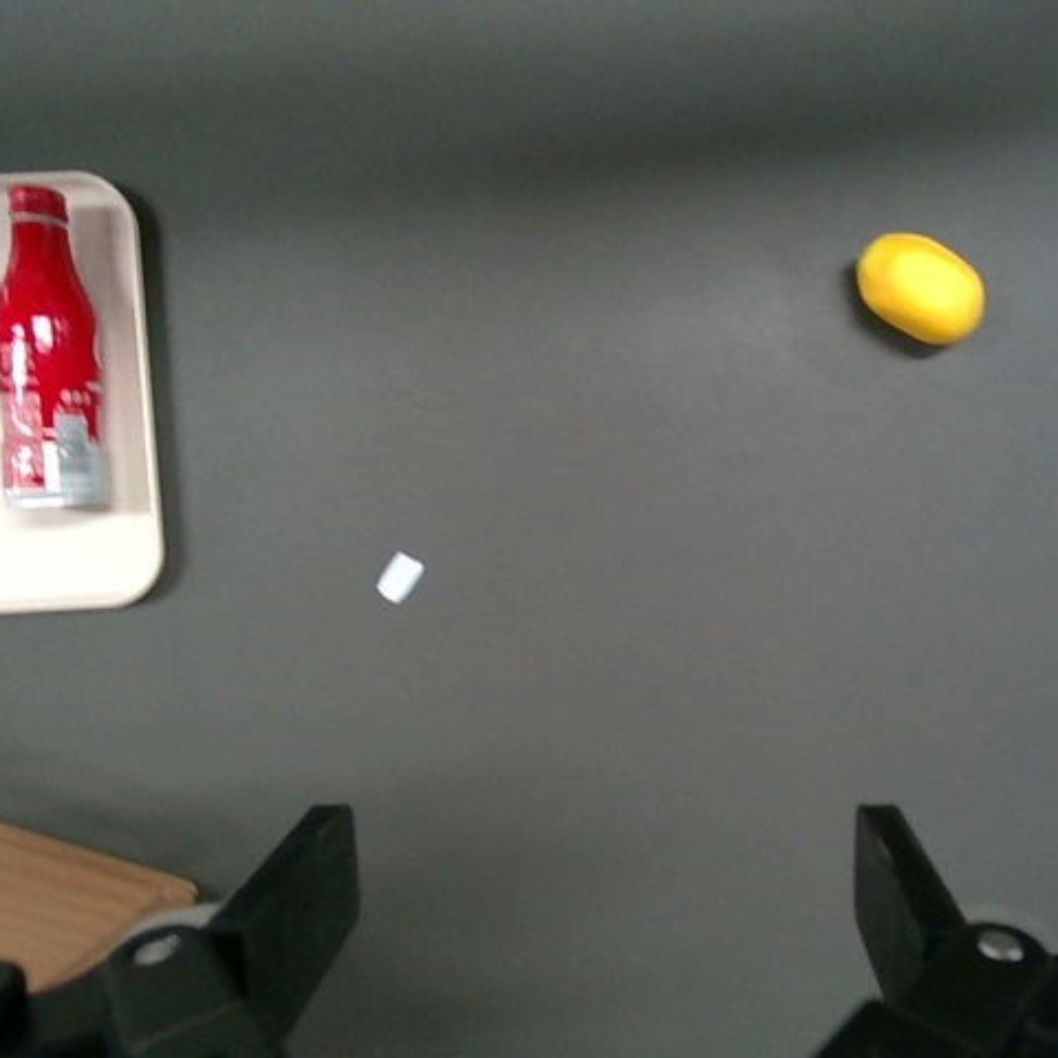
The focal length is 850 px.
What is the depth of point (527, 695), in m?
0.540
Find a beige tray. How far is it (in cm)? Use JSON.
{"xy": [5, 560], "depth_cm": 52.4}
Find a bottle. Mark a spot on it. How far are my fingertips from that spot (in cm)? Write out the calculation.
Where the fingertips would meet: pixel (595, 822), depth ~ 15.5 cm
Bottle: pixel (45, 318), depth ~ 48.0 cm
Ahead = object depth - fingertip depth = 48.0 - 15.5 = 32.5 cm
Right of the fingertips ~ -33.5 cm
Down from the fingertips ~ -17.4 cm
Straight-line distance = sqrt(ahead**2 + right**2 + down**2) = sqrt(32.5**2 + (-33.5)**2 + (-17.4)**2) = 49.8 cm
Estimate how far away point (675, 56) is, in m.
0.532
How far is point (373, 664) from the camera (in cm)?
53.6
